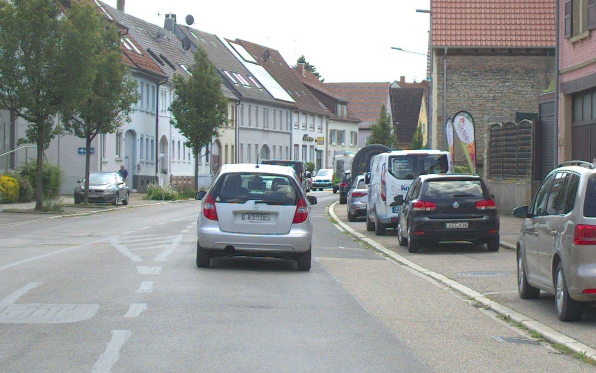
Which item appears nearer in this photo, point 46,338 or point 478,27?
point 46,338

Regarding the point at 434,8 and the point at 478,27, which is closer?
the point at 434,8

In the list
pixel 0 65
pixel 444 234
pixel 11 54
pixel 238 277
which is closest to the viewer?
pixel 238 277

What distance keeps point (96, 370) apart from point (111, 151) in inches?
2559

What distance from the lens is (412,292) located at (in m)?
19.2

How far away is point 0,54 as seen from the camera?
178 feet

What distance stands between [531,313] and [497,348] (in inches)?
127

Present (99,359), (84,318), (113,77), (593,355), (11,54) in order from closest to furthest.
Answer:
(99,359)
(593,355)
(84,318)
(11,54)
(113,77)

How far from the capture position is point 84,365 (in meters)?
11.7

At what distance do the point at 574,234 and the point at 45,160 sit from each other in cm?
5150

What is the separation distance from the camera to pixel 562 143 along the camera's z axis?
44.1 m

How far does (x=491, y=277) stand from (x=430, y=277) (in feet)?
2.92

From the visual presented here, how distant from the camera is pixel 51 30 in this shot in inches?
2145

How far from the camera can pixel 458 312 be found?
55.9 ft

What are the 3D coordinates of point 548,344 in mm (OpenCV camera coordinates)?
(2292, 1433, 14166)

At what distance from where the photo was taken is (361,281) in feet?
69.2

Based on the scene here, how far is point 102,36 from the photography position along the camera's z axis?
5453cm

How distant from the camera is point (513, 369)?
1206cm

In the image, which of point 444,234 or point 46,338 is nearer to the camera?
point 46,338

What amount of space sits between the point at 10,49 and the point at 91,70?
290cm

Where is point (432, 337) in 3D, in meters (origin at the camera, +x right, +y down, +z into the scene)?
(1.23, 1.37, 14.19)

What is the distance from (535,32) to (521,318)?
2154 inches

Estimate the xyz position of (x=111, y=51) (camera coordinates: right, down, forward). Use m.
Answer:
(-6.64, -4.74, 55.24)
